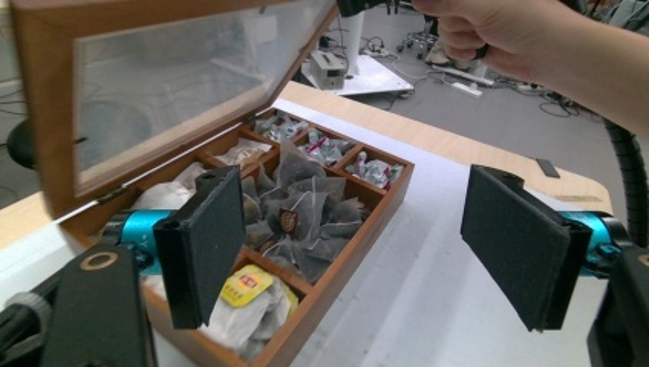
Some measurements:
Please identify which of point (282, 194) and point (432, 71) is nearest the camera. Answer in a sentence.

In the comparison between point (282, 194) and point (432, 71), the closer to the camera is point (282, 194).

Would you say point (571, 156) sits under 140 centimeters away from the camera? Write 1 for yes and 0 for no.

0

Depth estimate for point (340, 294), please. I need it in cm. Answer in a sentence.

Looking through the camera, point (340, 294) is about 28.1 centimeters away.

